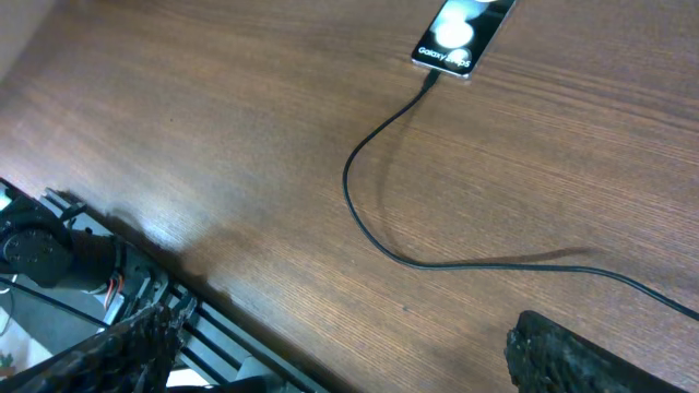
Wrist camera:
(1) In this image, is the phone less than 900 mm from the tips of the fingers?
Solution: Yes.
